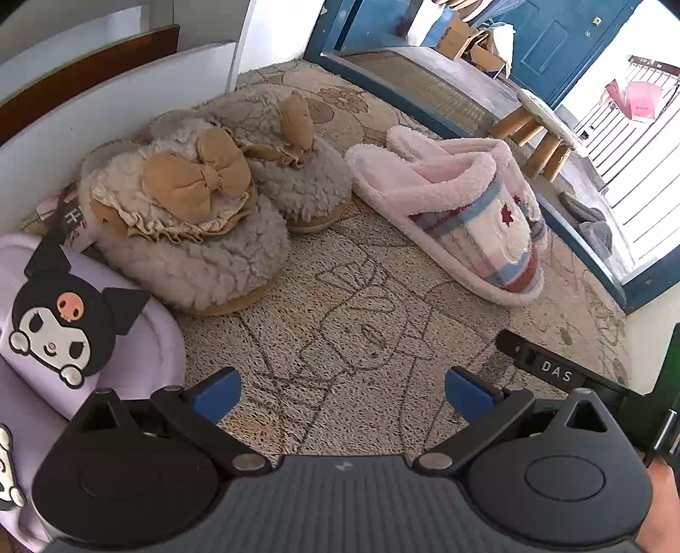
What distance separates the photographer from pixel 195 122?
171 millimetres

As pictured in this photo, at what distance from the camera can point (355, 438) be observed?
211mm

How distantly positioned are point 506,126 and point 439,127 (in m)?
0.411

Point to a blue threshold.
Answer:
(425, 111)

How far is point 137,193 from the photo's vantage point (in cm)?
16.0

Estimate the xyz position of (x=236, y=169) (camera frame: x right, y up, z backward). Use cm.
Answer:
(-6.8, 8.0, -18.4)

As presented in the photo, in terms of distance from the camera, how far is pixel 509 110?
109.5 cm

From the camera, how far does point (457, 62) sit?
130.1 centimetres

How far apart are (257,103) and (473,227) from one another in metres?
0.223

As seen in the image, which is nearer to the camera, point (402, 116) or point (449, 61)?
point (402, 116)

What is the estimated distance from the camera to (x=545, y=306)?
372mm

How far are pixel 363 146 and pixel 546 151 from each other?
63.1 cm

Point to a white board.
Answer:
[85,106]

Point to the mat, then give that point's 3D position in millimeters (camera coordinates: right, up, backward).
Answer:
(361, 332), at (16, -30, -255)

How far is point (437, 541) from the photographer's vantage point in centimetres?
3.8

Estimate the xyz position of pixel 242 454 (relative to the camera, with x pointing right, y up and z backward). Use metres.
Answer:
(-0.022, -0.036, -0.063)

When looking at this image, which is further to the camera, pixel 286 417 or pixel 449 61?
pixel 449 61

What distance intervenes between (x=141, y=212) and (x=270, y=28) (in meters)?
0.408

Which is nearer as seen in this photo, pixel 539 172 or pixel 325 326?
pixel 325 326

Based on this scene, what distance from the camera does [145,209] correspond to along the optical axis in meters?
0.166
